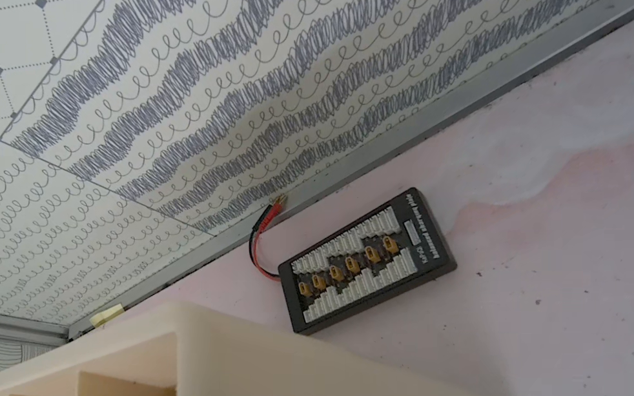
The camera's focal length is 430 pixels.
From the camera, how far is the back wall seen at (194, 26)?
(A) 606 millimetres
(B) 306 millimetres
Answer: B
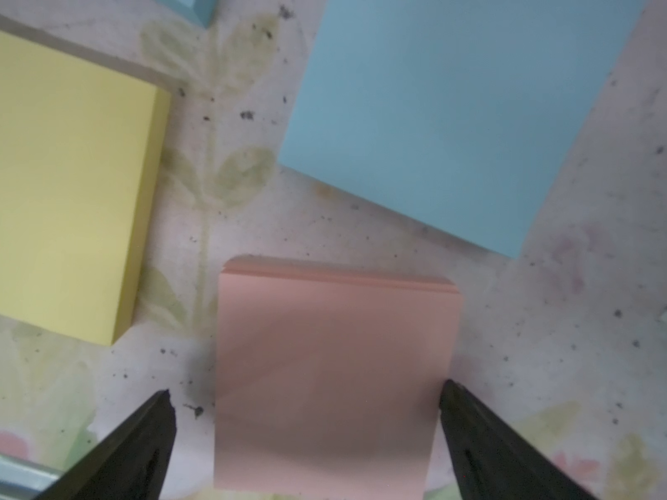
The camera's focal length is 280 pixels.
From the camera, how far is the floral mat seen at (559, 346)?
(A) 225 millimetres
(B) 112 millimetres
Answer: B
